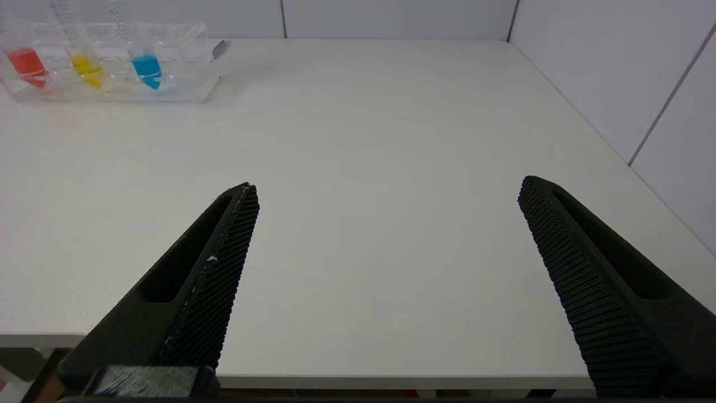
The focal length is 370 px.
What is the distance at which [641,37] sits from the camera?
0.372 m

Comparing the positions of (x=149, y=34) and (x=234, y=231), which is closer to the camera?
(x=234, y=231)

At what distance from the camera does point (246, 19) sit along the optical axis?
68.8cm

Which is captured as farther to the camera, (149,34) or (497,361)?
(149,34)

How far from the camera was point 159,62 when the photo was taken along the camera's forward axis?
18.48 inches

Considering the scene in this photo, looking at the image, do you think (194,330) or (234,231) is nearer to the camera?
(194,330)

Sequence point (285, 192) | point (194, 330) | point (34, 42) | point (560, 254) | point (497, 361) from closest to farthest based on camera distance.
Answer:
point (194, 330) < point (560, 254) < point (497, 361) < point (285, 192) < point (34, 42)

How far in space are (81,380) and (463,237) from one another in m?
0.291

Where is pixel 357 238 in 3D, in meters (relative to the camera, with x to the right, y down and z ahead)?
(-0.003, 0.027, 0.315)

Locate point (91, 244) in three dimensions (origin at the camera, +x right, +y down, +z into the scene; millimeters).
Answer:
(-229, 33, 307)

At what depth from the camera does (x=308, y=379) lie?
0.230 meters

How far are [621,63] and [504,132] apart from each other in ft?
0.459

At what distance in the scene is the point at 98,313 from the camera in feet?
0.855

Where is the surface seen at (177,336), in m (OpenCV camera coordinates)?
(-0.035, 0.025, 0.069)

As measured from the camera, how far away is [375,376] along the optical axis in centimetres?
23.0

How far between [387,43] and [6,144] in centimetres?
58.0

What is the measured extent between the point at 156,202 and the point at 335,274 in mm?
195

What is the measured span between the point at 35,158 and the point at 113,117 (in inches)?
4.02

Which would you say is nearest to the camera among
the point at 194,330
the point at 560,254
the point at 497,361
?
the point at 194,330

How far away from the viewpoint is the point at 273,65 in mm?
602

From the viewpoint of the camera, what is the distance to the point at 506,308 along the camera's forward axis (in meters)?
0.265

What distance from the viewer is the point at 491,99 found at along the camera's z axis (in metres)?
0.516

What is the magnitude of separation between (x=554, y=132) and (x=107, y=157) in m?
0.524
